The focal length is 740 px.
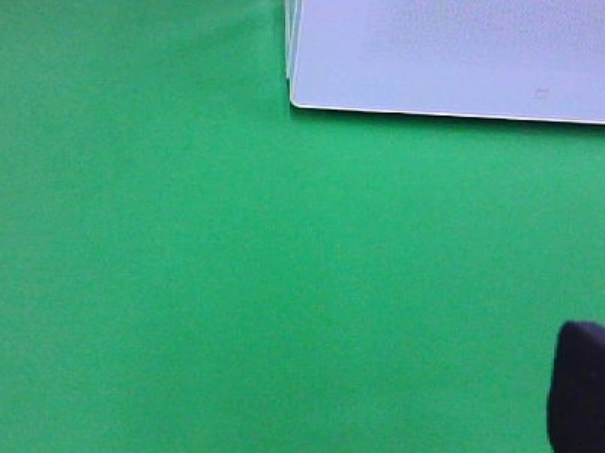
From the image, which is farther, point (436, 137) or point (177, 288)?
point (436, 137)

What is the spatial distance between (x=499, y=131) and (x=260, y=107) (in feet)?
0.569

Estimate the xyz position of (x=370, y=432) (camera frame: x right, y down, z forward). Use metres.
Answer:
(0.034, 0.104, 0.384)

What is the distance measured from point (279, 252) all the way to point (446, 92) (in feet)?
0.559

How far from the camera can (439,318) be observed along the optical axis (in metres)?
0.433

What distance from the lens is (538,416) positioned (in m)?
0.399

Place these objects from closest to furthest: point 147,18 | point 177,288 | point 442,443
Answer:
point 442,443, point 177,288, point 147,18

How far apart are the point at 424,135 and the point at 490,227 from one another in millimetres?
89

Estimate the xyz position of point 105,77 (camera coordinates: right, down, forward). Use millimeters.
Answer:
(-148, -113, 547)

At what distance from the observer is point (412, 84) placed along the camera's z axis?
51.0 centimetres

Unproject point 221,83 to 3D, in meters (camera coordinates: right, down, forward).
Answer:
(-0.061, -0.109, 0.553)

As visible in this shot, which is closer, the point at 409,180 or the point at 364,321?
the point at 364,321

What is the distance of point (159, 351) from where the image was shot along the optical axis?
15.87 inches

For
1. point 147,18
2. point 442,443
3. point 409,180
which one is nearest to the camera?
point 442,443

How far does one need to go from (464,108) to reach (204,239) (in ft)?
0.690

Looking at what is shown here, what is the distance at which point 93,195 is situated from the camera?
0.471 metres

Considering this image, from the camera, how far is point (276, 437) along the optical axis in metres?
0.379

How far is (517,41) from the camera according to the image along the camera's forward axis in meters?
0.487

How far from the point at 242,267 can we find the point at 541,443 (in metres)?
0.185

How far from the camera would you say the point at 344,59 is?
0.491 meters

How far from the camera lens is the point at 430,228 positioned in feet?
1.561

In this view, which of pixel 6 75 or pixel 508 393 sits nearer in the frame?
pixel 508 393

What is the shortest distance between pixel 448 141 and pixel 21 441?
335mm
